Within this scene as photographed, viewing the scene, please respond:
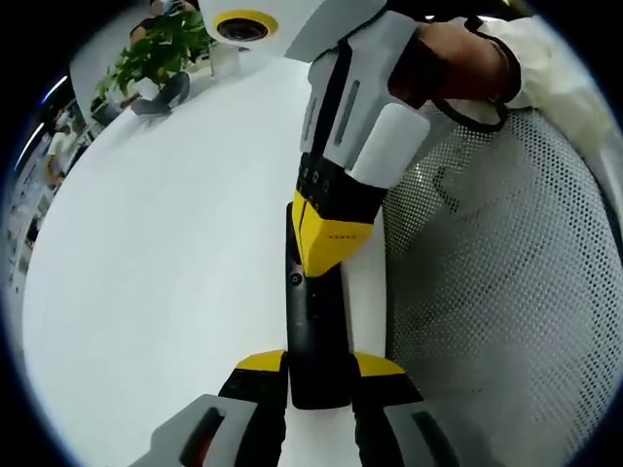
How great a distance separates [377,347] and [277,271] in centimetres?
9.0

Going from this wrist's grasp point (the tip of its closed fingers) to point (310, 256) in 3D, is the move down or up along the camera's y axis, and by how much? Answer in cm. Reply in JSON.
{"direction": "up", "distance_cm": 4.7}

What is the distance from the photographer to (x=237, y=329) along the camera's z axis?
0.129m

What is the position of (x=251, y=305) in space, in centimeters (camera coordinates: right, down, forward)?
(-5.0, 4.0, 13.7)

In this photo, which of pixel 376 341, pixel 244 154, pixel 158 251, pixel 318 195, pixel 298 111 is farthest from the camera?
pixel 298 111

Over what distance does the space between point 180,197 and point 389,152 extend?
0.701 ft

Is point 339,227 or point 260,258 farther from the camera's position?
point 260,258

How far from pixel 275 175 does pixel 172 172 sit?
14.6 centimetres

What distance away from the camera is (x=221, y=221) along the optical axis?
168 mm

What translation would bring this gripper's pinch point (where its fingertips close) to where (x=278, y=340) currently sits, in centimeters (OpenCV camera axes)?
(-2.6, 1.1, 0.3)

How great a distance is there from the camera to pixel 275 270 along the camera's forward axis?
150 millimetres

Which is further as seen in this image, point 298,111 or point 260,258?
point 298,111

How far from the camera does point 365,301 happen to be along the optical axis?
0.461 ft

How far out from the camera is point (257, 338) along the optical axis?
0.127m

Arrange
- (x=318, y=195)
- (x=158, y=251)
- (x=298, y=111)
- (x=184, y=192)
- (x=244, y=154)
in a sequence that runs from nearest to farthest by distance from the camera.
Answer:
(x=318, y=195), (x=158, y=251), (x=184, y=192), (x=244, y=154), (x=298, y=111)

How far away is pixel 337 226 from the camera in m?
0.087

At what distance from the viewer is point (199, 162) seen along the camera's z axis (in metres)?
0.205

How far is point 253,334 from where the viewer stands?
5.04 inches

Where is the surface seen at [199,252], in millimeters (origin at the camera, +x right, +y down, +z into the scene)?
(-104, 3, 153)

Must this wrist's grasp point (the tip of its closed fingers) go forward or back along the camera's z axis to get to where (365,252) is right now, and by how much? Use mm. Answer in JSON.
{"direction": "forward", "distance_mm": 33}

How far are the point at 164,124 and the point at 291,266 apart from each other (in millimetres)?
435

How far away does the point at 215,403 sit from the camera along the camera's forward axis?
0.052m

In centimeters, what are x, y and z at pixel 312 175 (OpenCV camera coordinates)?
(-0.4, -3.3, 9.0)

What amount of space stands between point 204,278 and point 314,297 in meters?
0.093

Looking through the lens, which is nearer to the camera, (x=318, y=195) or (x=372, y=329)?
(x=318, y=195)

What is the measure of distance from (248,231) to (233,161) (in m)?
0.101

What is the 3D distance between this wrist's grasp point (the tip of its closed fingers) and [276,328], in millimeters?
29
